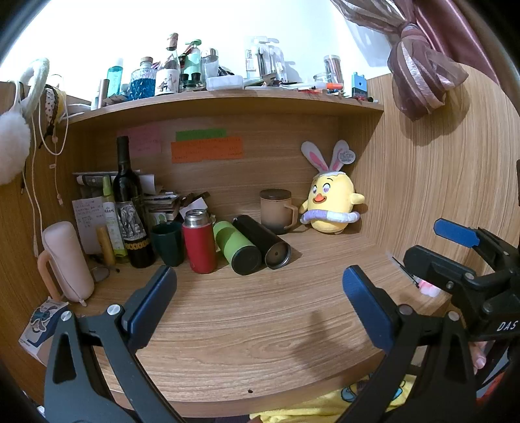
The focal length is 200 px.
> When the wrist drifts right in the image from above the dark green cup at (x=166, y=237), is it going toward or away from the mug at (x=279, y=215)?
toward
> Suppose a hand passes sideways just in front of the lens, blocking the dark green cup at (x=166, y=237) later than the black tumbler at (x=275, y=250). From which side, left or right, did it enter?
right
